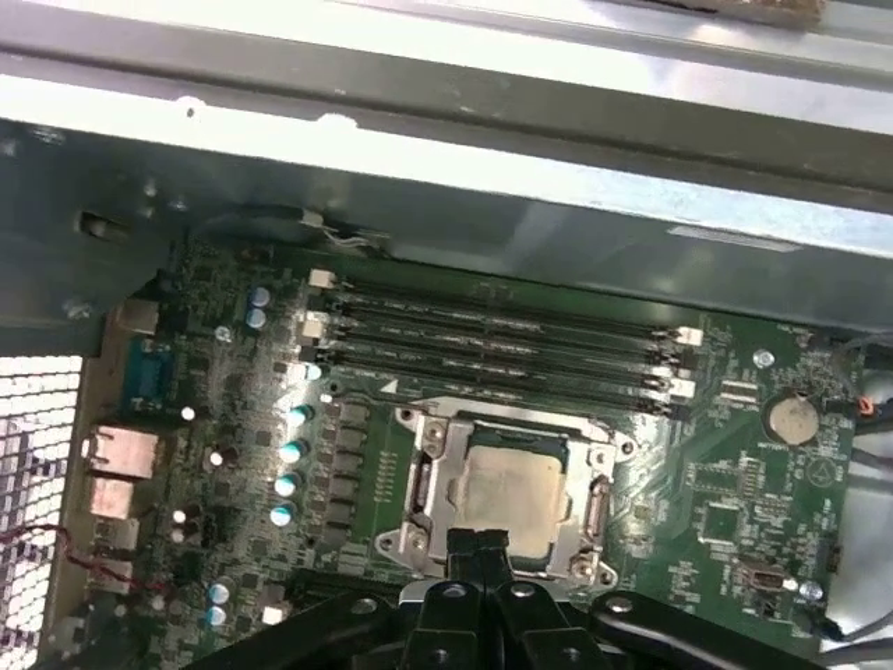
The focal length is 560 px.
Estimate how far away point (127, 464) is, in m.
0.20
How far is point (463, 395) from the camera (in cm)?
23.3
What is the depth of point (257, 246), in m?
0.23
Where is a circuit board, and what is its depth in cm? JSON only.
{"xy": [349, 405], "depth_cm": 22.7}
